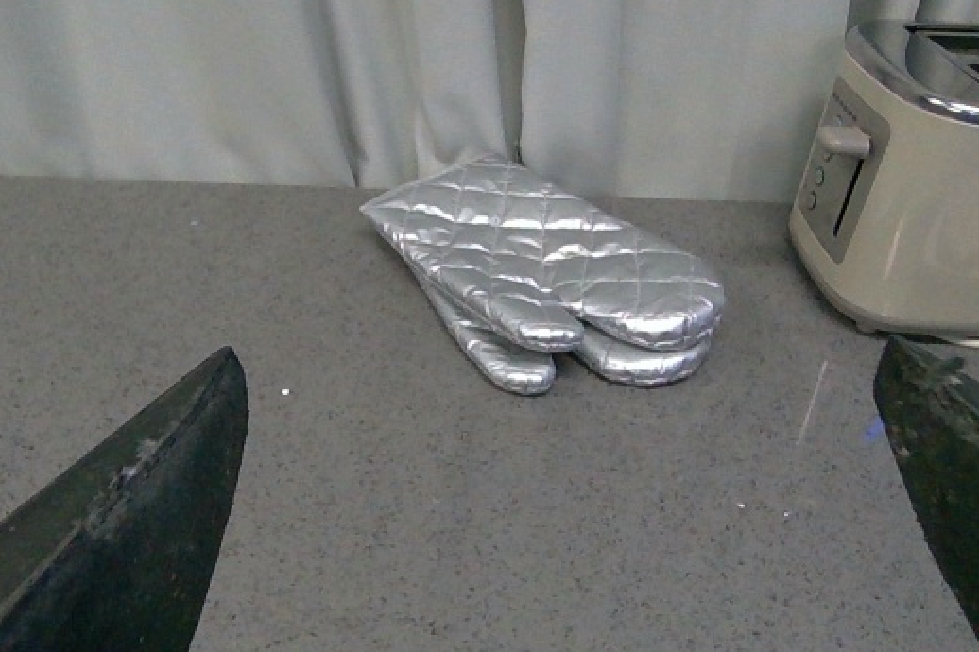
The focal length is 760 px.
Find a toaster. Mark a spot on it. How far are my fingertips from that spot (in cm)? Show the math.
Where the fingertips would meet: pixel (557, 363), depth ≈ 10.2 cm
Toaster: pixel (938, 216), depth ≈ 47.0 cm
Forward = object depth - fingertip depth = 47.0 - 10.2 = 36.8 cm
Right of the fingertips ≈ 27.7 cm
Down from the fingertips ≈ -2.5 cm
Total distance = sqrt(forward^2 + right^2 + down^2) = sqrt(36.8^2 + 27.7^2 + (-2.5)^2) = 46.1 cm
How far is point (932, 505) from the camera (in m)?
0.087
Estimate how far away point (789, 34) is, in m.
0.599
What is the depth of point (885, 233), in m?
0.492
